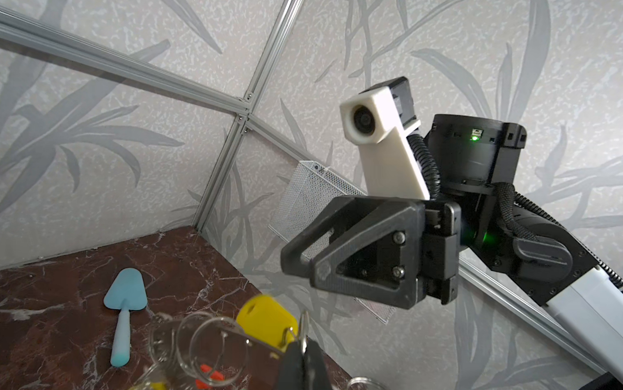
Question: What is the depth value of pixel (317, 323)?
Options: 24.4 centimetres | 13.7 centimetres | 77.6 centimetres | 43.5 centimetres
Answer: 77.6 centimetres

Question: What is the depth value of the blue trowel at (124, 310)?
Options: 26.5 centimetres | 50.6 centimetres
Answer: 50.6 centimetres

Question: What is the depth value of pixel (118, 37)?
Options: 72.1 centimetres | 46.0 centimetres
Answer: 46.0 centimetres

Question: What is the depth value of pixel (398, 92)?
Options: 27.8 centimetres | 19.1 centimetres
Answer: 19.1 centimetres

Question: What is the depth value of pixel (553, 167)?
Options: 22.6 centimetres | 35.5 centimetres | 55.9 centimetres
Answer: 55.9 centimetres

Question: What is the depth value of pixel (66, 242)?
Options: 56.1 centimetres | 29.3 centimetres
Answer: 56.1 centimetres

